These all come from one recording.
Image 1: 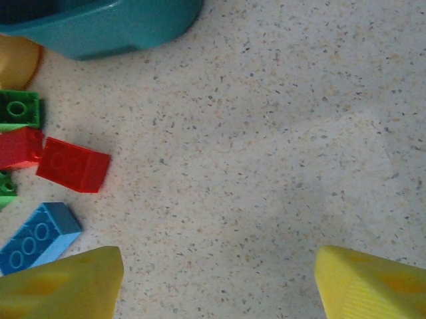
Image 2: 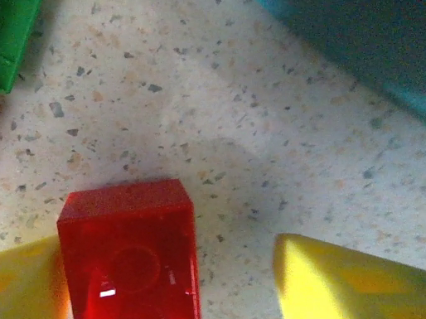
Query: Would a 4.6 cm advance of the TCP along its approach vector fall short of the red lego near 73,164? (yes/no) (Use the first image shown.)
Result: Yes.
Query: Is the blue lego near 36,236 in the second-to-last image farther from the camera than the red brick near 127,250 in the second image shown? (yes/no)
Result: Yes.
